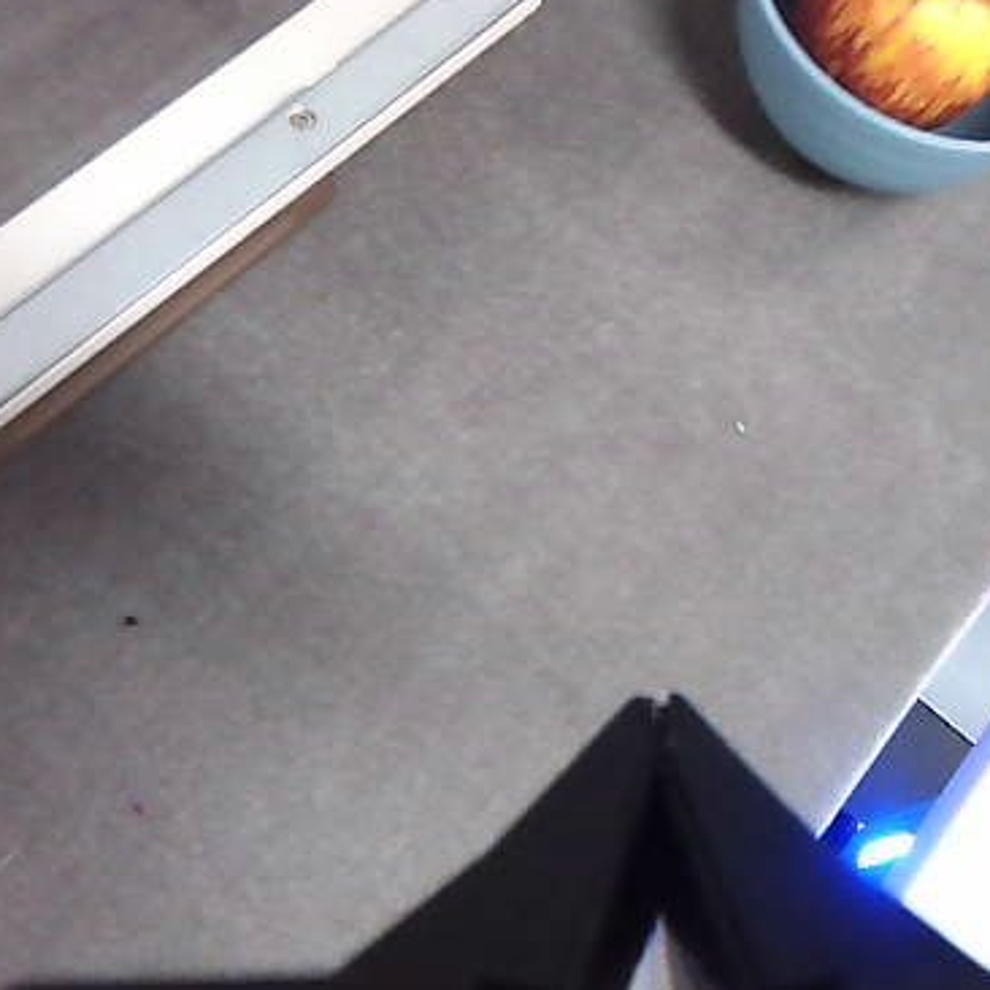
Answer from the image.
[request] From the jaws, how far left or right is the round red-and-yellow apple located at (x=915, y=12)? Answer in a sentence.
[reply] Seen from the wrist camera, the round red-and-yellow apple located at (x=915, y=12) is offset from the fingertips by 7.6 cm to the right.
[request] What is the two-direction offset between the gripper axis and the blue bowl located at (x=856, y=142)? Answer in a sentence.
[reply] The alignment correction needed for the blue bowl located at (x=856, y=142) in the tool frame is 6.1 cm to the right and 3.8 cm up.
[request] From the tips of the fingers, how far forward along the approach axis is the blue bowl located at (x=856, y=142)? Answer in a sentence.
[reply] Along where the gripper points, the separation between its tips and the blue bowl located at (x=856, y=142) is 28.9 cm.
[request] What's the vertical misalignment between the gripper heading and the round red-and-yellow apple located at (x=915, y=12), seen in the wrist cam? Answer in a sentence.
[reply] For the arm to point straight at the round red-and-yellow apple located at (x=915, y=12), its up/down shift in the gripper's own frame is 7.5 cm up.
